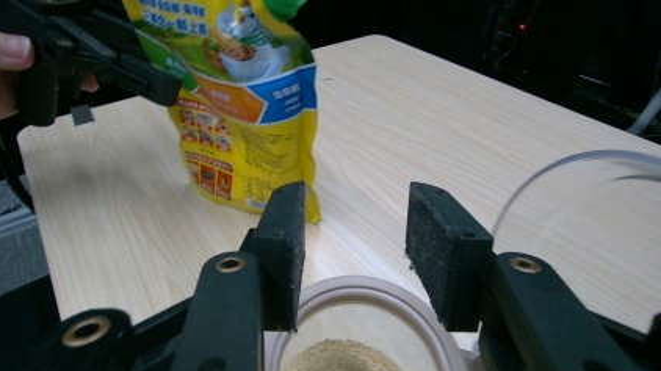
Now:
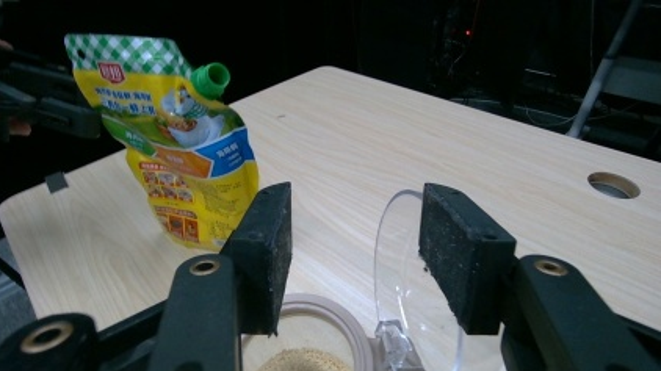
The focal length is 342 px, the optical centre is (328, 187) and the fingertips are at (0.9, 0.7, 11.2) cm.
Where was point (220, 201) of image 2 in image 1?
[264, 154]
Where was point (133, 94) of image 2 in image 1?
[184, 7]
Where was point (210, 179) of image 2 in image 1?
[259, 125]
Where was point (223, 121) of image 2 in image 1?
[287, 54]
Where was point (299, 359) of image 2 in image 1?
[345, 353]
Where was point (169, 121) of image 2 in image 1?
[223, 45]
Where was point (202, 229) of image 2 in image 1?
[237, 185]
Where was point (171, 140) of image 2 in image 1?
[221, 70]
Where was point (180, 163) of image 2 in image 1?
[227, 102]
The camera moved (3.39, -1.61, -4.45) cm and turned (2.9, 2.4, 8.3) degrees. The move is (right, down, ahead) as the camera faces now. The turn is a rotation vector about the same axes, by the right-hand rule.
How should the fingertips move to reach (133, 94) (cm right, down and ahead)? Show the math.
In image 1: (184, 7)
Lens distortion: small
With the camera's turn undone = (184, 7) rotated by (-2.9, -2.4, -8.3) degrees = (147, 49)
Shift in y = 49 - 94 = -45 px
Pixels from centre = 49 - 187 = -138 px
Depth = (focal length · move down - pixels from centre · move ahead) / shift = (342 · (-1.61) - (-138) · (-4.45)) / (-45) = (-550.62 - 614.1) / (-45) = -1164.72 / (-45) = 25.9 cm
Right of the camera = (x - centre x) · depth / focal length = (133 - 328) · 25.9 / 342 = -14.8 cm
Down from the camera = (y - centre y) · depth / focal length = (94 - 187) · 25.9 / 342 = -7.0 cm
Offset = (right, down, depth) - fingertips = (-14.8, -7.0, 25.9) - (0.9, 0.7, 11.2) = (-15.7, -7.7, 14.7) cm
Would the fingertips close on that exact spot? no
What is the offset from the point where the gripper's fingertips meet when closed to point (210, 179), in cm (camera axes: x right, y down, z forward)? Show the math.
In image 1: (259, 125)
Lens distortion: small
With the camera's turn undone = (259, 125) rotated by (-2.9, -2.4, -8.3) degrees = (238, 154)
Shift in x = 238 - 210 = 28 px
Pixels from centre = 238 - 328 = -90 px
Depth = (focal length · move right - pixels from centre · move ahead) / shift = (342 · 3.39 - (-90) · (-4.45)) / 28 = (1159.38 - 400.5) / 28 = 758.88 / 28 = 27.1 cm
Right of the camera = (x - centre x) · depth / focal length = (210 - 328) · 27.1 / 342 = -9.4 cm
Down from the camera = (y - centre y) · depth / focal length = (179 - 187) · 27.1 / 342 = -0.6 cm
Offset = (right, down, depth) - fingertips = (-9.4, -0.6, 27.1) - (0.9, 0.7, 11.2) = (-10.3, -1.3, 15.9) cm
Would the fingertips close on that exact spot? no
